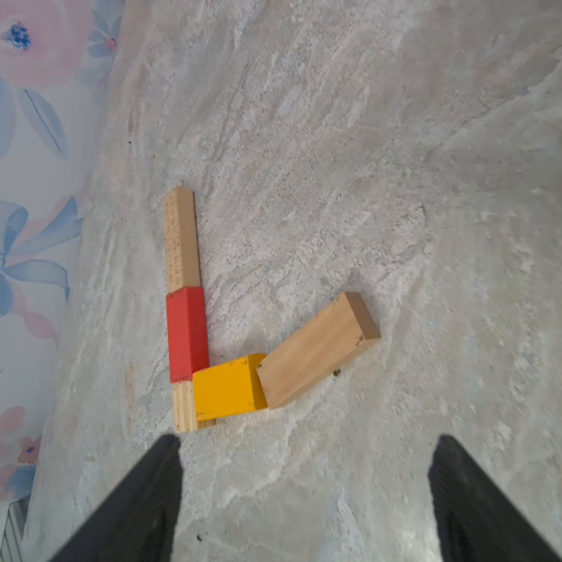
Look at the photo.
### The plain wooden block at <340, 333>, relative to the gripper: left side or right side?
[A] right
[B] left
[A] right

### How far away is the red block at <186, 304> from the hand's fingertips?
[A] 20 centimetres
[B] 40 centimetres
[A] 20 centimetres

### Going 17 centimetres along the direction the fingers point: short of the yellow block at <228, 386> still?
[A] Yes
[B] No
[B] No

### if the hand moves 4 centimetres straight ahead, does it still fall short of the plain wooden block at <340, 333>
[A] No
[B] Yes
[B] Yes

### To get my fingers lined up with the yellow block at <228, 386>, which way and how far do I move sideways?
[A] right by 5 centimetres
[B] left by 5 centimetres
[B] left by 5 centimetres

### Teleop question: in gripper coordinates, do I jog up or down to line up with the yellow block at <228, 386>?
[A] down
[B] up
[A] down

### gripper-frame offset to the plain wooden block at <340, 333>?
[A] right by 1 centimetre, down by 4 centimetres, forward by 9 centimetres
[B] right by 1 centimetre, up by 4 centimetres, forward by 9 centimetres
[A] right by 1 centimetre, down by 4 centimetres, forward by 9 centimetres

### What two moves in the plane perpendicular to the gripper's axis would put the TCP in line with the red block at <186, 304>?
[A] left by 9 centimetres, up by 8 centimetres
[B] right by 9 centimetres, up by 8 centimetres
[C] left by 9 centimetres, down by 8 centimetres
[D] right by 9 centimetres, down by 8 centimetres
[C] left by 9 centimetres, down by 8 centimetres

